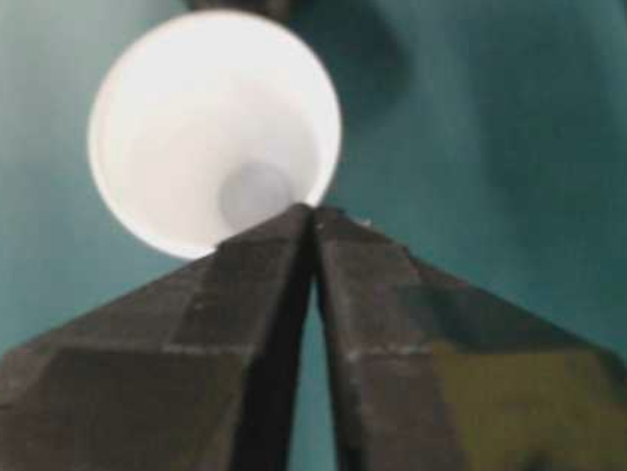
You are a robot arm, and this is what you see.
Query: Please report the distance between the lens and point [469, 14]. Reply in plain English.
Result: Relative to the camera, point [469, 14] sits at a depth of 372 mm.
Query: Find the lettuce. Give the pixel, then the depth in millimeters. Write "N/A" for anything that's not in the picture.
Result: N/A
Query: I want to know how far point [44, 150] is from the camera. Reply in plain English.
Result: From the lens, point [44, 150] is about 378 mm away.
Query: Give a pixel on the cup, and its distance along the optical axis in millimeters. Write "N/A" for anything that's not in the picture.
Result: [215, 130], 351 mm
